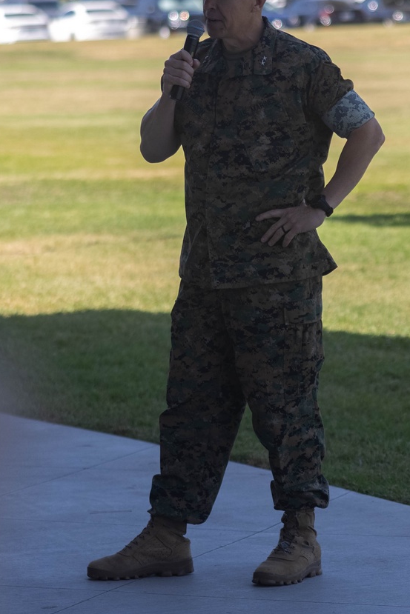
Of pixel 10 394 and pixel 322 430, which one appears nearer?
pixel 322 430

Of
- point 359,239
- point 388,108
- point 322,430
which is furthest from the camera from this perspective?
point 388,108

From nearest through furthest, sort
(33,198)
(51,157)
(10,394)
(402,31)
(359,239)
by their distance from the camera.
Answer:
(10,394) → (359,239) → (33,198) → (51,157) → (402,31)

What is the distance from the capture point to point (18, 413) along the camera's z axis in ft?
24.7

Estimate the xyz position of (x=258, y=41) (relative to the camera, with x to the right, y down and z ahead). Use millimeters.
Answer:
(162, -806, 4659)

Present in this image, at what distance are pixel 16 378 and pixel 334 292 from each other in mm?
3231

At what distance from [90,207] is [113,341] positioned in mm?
6483

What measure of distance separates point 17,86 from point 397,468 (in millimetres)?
27586

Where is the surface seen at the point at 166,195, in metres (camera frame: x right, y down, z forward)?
(-0.42, -1.21, 16.61)

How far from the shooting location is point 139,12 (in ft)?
181

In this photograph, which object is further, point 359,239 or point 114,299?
point 359,239

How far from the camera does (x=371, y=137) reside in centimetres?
464

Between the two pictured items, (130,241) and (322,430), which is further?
(130,241)

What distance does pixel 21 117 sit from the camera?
26.4 m

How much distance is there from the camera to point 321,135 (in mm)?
4750

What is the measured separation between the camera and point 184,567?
4912mm

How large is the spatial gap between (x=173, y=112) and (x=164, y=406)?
3021mm

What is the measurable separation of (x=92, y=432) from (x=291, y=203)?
2637mm

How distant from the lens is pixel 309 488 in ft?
15.9

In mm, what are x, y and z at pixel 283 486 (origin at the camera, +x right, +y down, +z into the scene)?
(246, 564, 4856)

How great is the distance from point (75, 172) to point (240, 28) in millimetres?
14237

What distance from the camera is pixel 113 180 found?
17897 millimetres

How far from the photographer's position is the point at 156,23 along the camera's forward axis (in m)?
54.5
